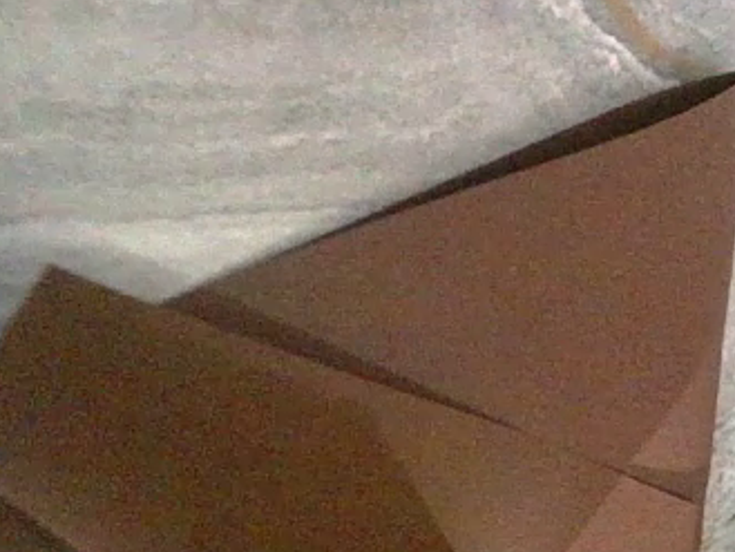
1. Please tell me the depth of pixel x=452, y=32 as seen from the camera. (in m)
Approximately 0.067 m.
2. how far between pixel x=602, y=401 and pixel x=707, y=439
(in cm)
Best guess: 2.9 cm.
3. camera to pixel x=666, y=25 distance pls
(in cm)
Around 8.4 cm.
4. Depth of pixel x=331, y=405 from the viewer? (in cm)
It's roughly 7.0 cm from the lens.
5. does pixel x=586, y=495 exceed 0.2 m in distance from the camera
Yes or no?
No
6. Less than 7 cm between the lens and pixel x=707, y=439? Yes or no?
No
